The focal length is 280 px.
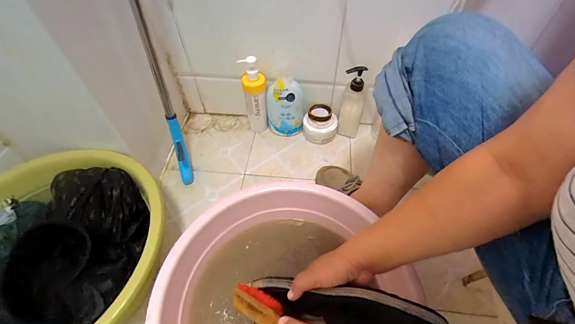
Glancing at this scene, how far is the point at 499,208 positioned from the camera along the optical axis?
0.281m

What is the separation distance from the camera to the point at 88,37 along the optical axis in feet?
1.869

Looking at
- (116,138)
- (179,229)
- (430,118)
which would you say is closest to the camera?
(430,118)

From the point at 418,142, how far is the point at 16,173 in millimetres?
797

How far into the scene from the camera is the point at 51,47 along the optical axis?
18.19 inches

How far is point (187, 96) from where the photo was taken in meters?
0.970

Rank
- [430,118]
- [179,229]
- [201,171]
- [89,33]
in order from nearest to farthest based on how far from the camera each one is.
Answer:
[430,118], [89,33], [179,229], [201,171]

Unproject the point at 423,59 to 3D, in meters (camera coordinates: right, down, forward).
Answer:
(0.181, -0.136, 0.376)

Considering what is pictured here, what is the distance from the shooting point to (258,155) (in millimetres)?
865

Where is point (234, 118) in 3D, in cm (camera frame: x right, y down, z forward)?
(-18.7, -15.3, 100.0)

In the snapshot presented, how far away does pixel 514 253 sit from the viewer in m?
0.334

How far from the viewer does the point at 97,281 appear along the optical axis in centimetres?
49.7

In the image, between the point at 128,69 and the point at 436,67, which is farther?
the point at 128,69

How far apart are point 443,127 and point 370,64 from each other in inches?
16.46

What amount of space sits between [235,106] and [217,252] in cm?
57.2

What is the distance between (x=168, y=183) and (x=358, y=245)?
2.040 feet

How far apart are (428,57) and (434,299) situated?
1.668ft

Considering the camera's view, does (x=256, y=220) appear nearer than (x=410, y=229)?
No

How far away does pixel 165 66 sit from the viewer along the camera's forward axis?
874mm

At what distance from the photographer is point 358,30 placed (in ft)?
2.225

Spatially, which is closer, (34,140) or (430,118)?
(430,118)

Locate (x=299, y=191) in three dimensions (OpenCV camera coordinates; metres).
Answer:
(0.025, 0.059, 0.570)

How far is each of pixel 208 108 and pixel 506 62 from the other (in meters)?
0.859
